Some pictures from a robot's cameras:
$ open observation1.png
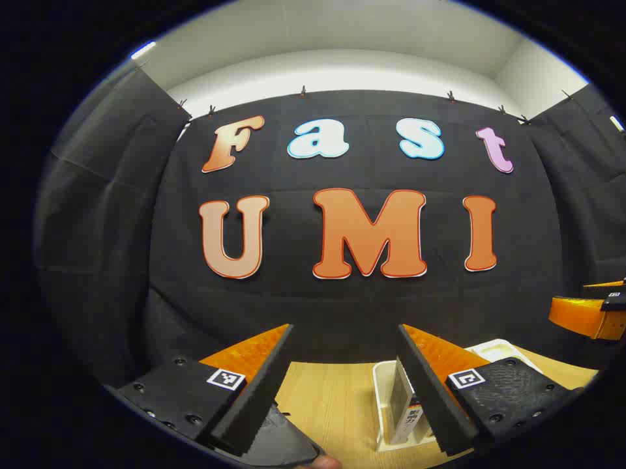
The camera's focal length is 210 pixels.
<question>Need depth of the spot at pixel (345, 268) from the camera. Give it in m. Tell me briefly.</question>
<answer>The camera is 0.658 m from the spot at pixel (345, 268).</answer>
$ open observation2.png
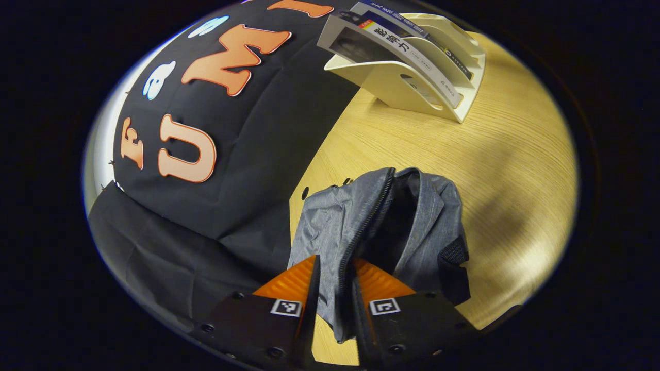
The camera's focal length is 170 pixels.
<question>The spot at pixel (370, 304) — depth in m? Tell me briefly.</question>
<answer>About 0.062 m from the camera.</answer>
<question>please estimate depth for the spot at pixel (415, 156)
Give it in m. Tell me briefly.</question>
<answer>0.230 m, roughly.</answer>
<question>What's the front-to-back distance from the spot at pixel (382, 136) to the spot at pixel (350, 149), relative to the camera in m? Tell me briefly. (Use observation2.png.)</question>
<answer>That's about 0.095 m.</answer>
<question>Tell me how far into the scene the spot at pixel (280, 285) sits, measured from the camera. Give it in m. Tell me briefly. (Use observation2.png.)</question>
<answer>0.084 m from the camera.</answer>
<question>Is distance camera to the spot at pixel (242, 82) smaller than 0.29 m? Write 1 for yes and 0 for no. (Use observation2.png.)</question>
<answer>0</answer>
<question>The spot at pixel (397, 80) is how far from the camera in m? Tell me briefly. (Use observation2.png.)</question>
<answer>That's 0.159 m.</answer>
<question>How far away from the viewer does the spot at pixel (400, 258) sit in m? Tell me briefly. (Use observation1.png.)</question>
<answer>It's roughly 0.627 m from the lens.</answer>
